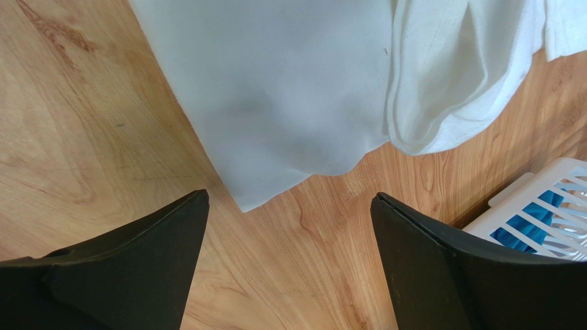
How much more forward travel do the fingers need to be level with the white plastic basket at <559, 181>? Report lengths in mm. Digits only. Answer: 85
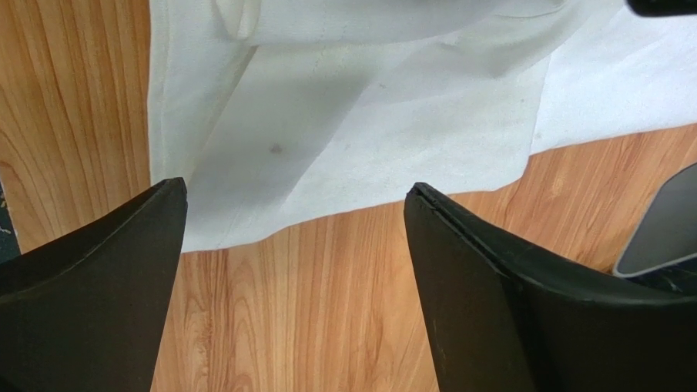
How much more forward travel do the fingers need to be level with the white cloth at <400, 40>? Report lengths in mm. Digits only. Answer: 35
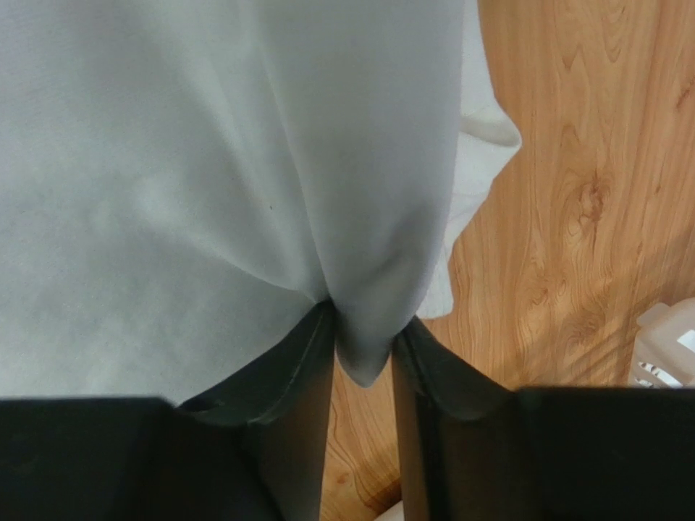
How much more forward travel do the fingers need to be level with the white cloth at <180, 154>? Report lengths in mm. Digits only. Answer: 19
